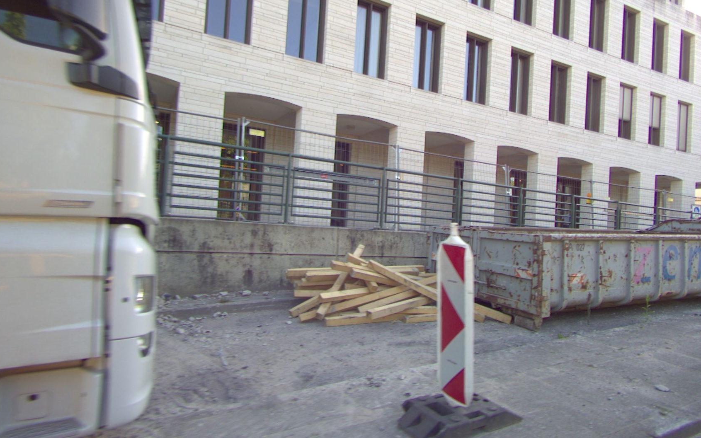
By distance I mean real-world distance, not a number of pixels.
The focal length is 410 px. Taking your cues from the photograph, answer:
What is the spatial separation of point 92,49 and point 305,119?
1108 centimetres

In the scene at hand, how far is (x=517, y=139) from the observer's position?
1724 cm

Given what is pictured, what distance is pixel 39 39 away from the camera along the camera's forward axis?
1858 mm

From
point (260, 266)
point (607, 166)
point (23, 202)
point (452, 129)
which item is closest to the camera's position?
point (23, 202)

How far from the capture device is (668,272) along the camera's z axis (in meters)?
7.04

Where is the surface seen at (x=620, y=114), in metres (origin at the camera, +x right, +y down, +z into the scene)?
(13.57, -5.08, 20.72)

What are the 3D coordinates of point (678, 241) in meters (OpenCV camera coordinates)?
(5.57, 0.37, 7.06)

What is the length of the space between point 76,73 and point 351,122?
44.9 feet

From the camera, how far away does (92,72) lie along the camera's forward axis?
1.97 meters

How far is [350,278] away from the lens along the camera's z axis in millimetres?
6750

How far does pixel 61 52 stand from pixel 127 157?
0.56 metres

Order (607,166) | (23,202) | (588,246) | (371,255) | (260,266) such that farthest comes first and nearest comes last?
(607,166), (371,255), (260,266), (588,246), (23,202)

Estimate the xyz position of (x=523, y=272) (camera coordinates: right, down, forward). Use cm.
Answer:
(235, 70, 562)

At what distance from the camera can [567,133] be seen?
1857 cm

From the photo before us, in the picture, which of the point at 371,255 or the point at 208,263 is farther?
the point at 371,255

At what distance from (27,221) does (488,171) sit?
1632cm

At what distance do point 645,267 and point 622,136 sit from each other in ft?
56.8

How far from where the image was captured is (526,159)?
1809 centimetres

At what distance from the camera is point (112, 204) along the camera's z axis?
2.06m

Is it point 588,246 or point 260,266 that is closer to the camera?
point 588,246

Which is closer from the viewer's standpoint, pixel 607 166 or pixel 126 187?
pixel 126 187

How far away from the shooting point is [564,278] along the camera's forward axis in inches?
228

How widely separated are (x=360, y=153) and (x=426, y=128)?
3098mm
